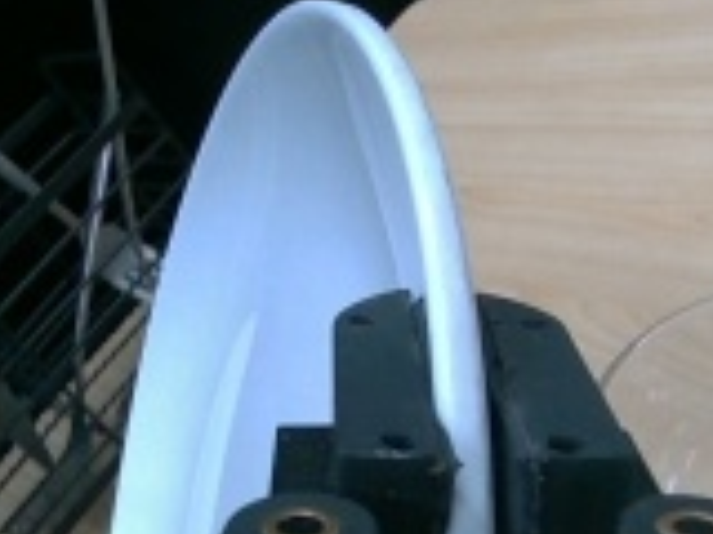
**How far is pixel (474, 184) from where the picture was taken? Reply in plain English.**
It's 46.4 centimeters away.

**Which of these two is further from the camera: pixel (434, 331), pixel (461, 2)? Reply in plain English.**
The farther one is pixel (461, 2).

**which is nearer, pixel (95, 358) or pixel (510, 331)
Reply in plain English.**
It looks like pixel (510, 331) is nearer.

